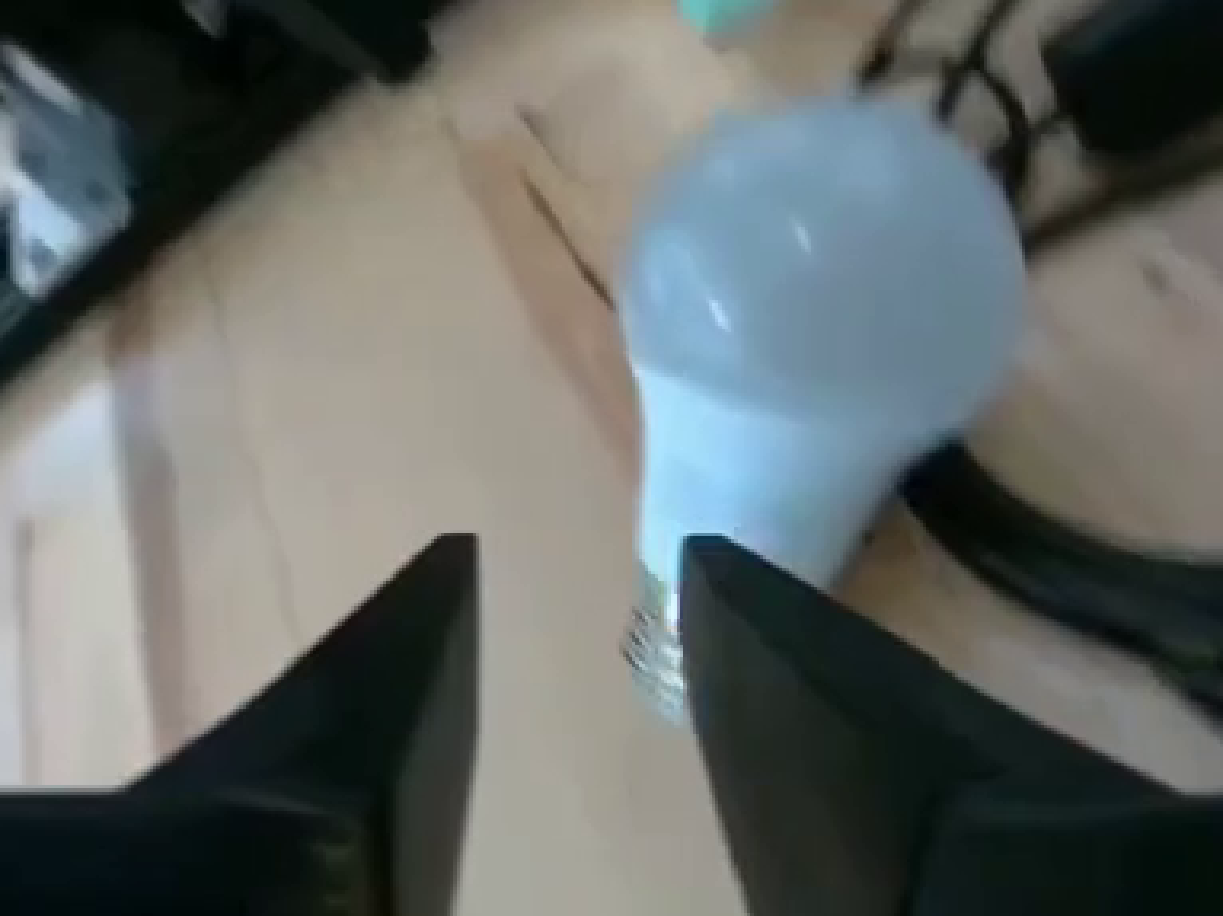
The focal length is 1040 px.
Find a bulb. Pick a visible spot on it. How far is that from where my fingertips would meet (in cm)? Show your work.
Where the fingertips would meet: pixel (584, 579), depth ≈ 11.0 cm
Bulb: pixel (822, 282), depth ≈ 13.8 cm
Forward = object depth − fingertip depth = 13.8 − 11.0 = 2.8 cm
Right of the fingertips ≈ 3.4 cm
Down from the fingertips ≈ -3.5 cm
Distance = √(forward² + right² + down²) = √(2.8² + 3.4² + (-3.5)²) = 5.6 cm
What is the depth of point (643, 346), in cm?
15.0
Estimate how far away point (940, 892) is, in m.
0.06
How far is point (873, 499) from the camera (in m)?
0.15
